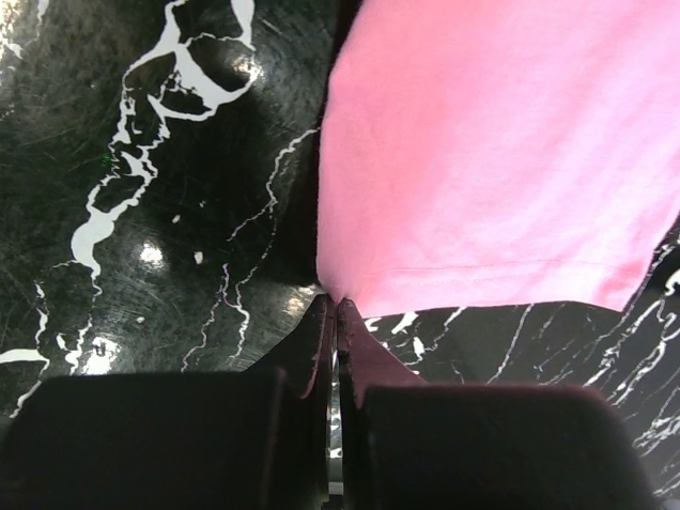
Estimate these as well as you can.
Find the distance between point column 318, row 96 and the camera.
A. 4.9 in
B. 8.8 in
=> A
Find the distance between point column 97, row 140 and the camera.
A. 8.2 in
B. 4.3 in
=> B
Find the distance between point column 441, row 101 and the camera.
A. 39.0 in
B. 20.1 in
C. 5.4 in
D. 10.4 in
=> C
